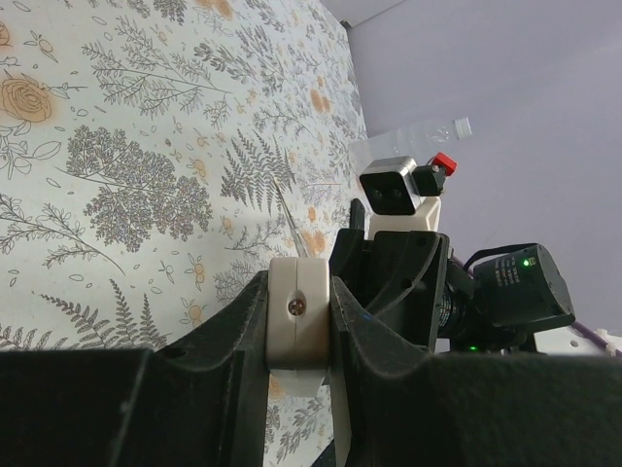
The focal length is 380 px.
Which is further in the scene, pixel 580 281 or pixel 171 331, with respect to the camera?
pixel 580 281

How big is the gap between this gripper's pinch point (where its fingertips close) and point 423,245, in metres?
0.133

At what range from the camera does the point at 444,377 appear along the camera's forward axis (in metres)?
0.035

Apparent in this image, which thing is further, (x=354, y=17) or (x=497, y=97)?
(x=354, y=17)

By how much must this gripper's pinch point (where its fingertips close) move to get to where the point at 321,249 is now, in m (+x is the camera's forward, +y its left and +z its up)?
(0.382, -0.026, 0.001)

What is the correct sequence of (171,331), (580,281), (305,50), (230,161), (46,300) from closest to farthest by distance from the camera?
(46,300) → (171,331) → (230,161) → (305,50) → (580,281)

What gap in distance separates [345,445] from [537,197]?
793mm

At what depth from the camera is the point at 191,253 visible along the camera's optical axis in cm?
31.9

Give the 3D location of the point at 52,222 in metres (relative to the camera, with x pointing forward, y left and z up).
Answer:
(0.226, 0.150, 0.009)

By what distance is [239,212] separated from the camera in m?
0.386

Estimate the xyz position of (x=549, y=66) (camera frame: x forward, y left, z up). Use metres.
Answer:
(0.711, -0.465, 0.321)

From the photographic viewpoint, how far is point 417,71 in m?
0.826

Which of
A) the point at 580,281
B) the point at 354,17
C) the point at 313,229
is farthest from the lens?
the point at 354,17

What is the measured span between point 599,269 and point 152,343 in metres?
0.771

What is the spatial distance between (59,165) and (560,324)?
1.242ft

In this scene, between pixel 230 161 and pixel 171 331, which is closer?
pixel 171 331

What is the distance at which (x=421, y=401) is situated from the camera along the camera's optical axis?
0.135ft

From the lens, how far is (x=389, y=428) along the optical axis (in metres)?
0.054

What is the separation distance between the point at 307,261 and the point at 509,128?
0.775 meters

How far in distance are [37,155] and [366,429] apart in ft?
0.814

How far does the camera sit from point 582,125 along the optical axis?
27.18 inches

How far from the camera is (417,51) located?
0.824 m

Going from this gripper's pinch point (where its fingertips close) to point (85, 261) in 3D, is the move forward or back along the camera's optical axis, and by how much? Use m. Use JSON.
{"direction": "forward", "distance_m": 0.089}

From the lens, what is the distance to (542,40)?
71.4 centimetres

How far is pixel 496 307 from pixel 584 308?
55.4 cm

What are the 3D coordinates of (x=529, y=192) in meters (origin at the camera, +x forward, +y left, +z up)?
(0.735, -0.439, 0.087)

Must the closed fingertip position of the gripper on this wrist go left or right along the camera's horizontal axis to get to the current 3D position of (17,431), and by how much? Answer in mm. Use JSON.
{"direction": "left", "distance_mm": 21}
